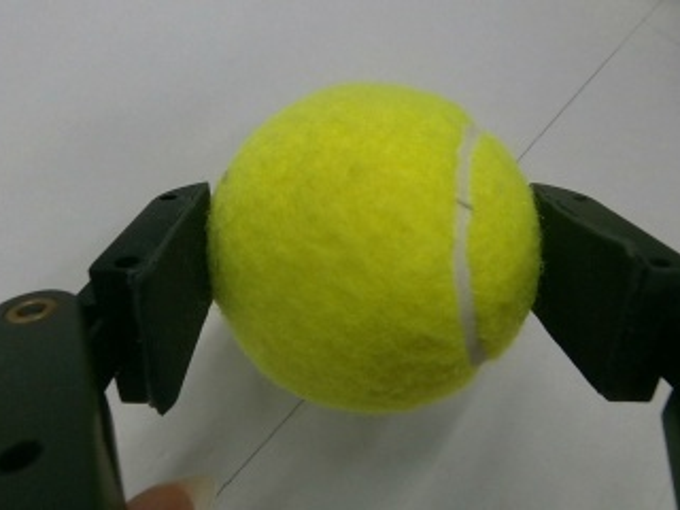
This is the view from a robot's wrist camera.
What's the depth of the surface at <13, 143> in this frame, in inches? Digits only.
5.5
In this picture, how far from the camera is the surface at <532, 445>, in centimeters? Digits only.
12.8
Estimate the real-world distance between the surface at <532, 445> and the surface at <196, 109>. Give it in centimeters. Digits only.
14.7
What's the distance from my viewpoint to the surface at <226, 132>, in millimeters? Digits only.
153
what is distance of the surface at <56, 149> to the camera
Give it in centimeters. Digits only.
14.2
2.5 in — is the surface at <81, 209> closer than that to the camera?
No.
